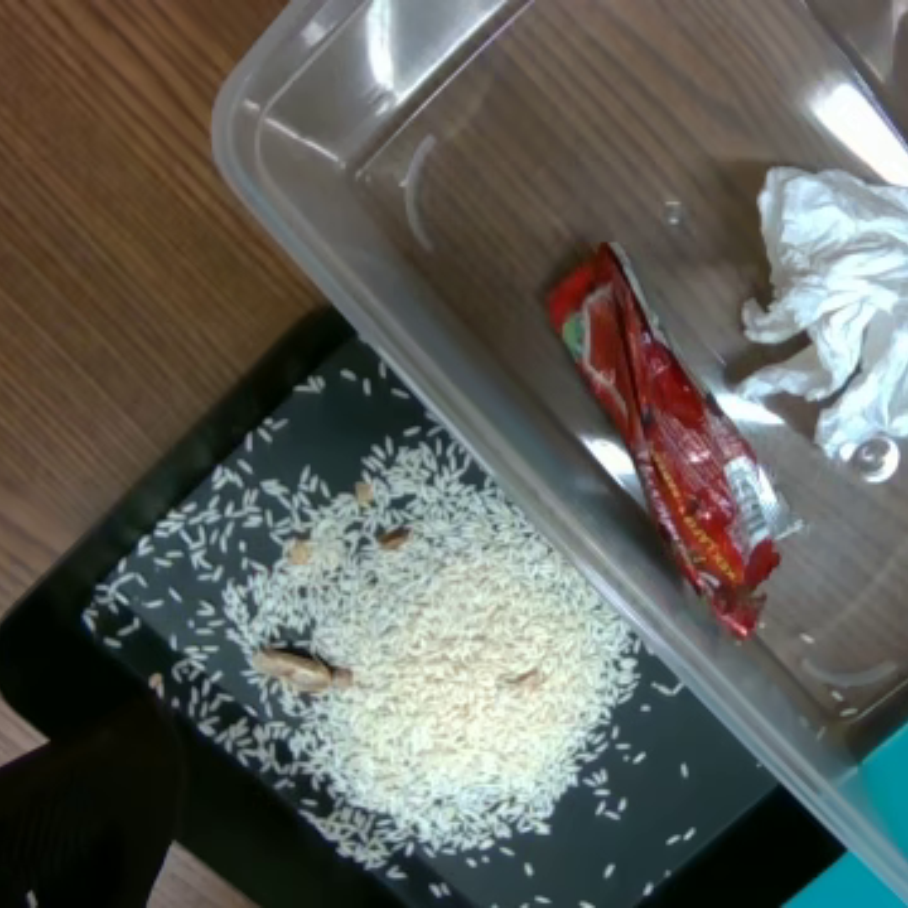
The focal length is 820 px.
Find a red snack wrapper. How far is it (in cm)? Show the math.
Pixel: (717, 508)
Edges: (575, 269), (758, 583)
Size in pixels = √((758 − 575)² + (583 − 269)²) = 363 px
True size ≈ 13.0 cm
Depth = focal length × true size / size in pixels = 820 × 13.0 / 363 = 29.4 cm
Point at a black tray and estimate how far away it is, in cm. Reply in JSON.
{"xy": [66, 679], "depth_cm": 29.5}
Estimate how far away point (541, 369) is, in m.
0.297
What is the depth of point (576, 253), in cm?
29.0
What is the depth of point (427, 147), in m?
0.280
